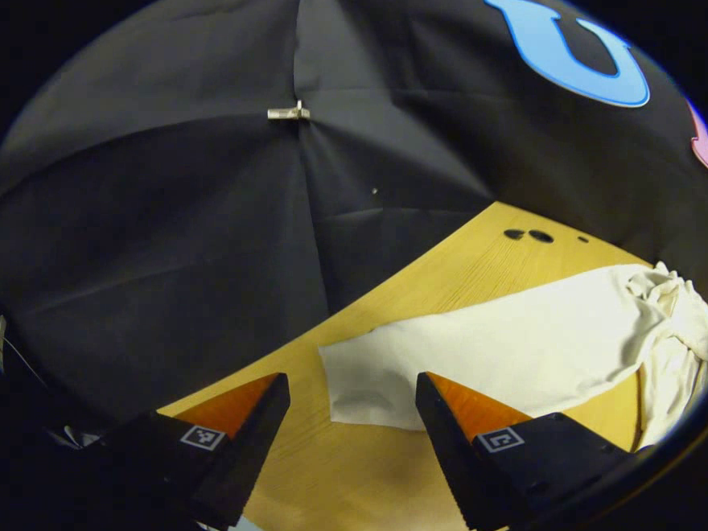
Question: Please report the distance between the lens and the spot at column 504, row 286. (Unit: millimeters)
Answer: The camera is 301 mm from the spot at column 504, row 286.

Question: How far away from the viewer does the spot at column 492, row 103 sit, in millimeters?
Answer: The spot at column 492, row 103 sits about 378 mm away.

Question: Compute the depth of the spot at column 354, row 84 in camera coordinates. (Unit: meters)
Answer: I'd estimate 0.469 m.

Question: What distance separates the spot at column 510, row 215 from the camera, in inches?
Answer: 19.6 in, roughly.

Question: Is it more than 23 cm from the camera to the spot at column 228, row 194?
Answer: yes

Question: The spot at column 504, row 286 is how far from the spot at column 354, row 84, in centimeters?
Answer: Roughly 58.4 cm.

